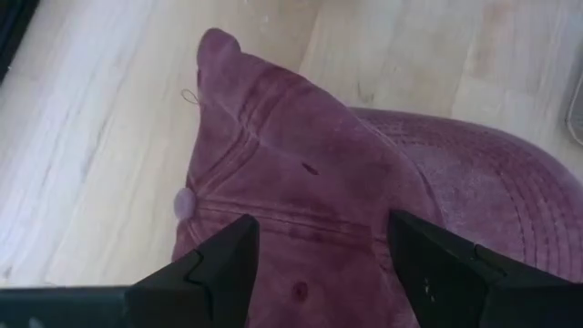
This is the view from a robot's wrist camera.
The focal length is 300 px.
I want to know how far the spot at (x=199, y=274) is from the camera. Answer in inches. Answer in JSON.
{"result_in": 2.4}

distance from camera to the spot at (x=48, y=14) (inches)? Answer in JSON.
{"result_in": 6.8}

how far away is the spot at (x=78, y=149) from the camera in this shot
Answer in inches. Answer in JSON.
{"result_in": 6.5}

Distance of the spot at (x=341, y=56) from the lens (inches)? Answer in JSON.
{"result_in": 6.8}

Which is closer: the spot at (x=231, y=285), the spot at (x=465, y=180)? Answer in JSON.
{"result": "spot at (x=231, y=285)"}

What depth would a depth sensor at the camera report for the spot at (x=157, y=57) (inches)? Answer in JSON.
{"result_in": 6.7}

If you measured straight from the spot at (x=341, y=56) to the spot at (x=157, y=57) with a ruler, what would you get (inches)? Answer in JSON.
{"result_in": 4.2}

Next, the distance between the spot at (x=199, y=274) and the spot at (x=231, y=285). Answer in inches. Answer in JSON.
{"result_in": 0.6}

